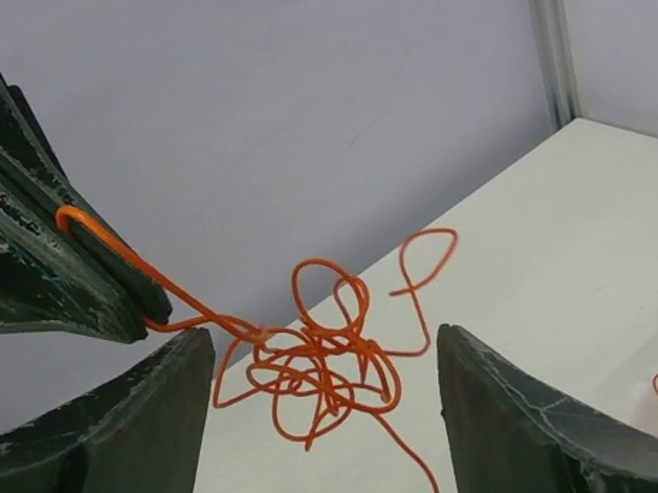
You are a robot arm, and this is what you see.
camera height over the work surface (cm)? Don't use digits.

forty-eight centimetres

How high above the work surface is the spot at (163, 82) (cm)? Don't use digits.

thirty-two centimetres

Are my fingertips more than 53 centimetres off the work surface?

no

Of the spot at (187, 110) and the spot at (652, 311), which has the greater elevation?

the spot at (187, 110)

